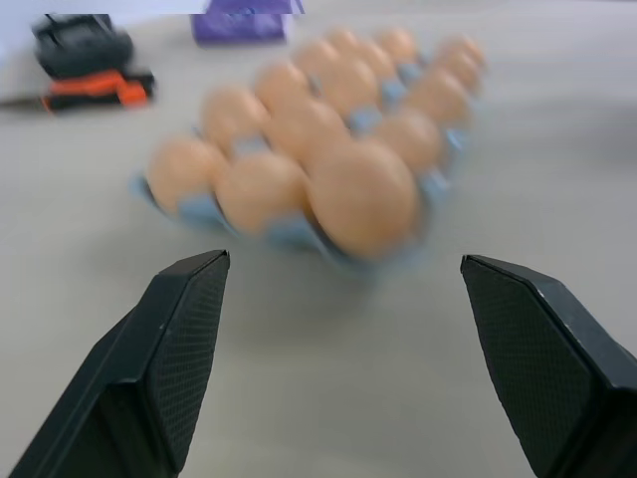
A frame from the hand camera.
How far does the camera sit from the egg at 186,166? I need it in mm. A rough figure will do. 177 mm
What width must the gripper clear to close on the egg at 186,166? I need it in mm. A rough figure will do. 36 mm
